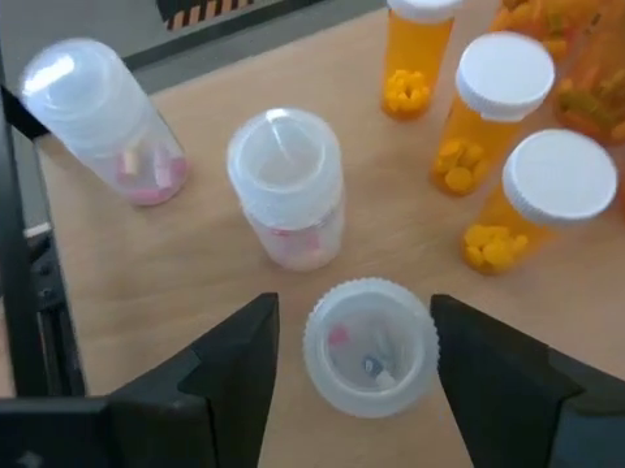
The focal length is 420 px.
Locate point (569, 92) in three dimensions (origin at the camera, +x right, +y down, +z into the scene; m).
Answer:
(0.108, -0.059, 0.175)

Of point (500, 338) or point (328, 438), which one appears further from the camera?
point (328, 438)

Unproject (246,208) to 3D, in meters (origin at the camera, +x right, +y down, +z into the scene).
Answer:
(-0.018, -0.007, 0.118)

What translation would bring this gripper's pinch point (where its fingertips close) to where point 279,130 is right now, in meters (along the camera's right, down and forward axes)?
(-0.020, -0.048, 0.007)

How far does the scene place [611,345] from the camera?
14.7 centimetres

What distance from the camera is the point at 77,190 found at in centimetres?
18.4

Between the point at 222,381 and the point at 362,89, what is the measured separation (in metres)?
0.162

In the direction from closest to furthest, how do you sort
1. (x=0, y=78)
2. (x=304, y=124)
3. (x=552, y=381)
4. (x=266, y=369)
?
(x=552, y=381), (x=266, y=369), (x=304, y=124), (x=0, y=78)

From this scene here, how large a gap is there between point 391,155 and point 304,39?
77 millimetres

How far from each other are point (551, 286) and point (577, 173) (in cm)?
6.4

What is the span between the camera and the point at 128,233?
0.175 m

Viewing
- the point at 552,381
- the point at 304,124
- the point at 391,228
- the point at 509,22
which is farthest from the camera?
the point at 509,22

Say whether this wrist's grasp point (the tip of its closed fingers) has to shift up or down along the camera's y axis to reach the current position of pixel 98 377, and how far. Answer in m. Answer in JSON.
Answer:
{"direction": "down", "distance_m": 0.033}

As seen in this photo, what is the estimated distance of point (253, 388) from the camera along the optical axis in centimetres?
7.9

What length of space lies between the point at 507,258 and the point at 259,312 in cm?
9.8

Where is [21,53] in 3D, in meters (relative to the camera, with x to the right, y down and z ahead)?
(-1.104, -0.684, 1.601)

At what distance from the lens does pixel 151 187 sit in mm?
167

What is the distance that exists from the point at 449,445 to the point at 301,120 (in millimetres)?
116

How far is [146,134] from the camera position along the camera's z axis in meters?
0.149

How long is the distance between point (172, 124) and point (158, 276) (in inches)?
2.84

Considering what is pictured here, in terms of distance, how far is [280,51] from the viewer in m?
0.204

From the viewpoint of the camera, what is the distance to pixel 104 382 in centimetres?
15.4

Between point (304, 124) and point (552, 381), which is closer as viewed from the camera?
point (552, 381)

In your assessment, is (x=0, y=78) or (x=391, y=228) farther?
(x=0, y=78)

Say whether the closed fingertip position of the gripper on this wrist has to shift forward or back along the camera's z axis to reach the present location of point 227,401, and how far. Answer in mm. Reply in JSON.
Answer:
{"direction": "back", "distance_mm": 45}

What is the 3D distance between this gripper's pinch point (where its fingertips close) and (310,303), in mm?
52

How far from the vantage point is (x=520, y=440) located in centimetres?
6.6
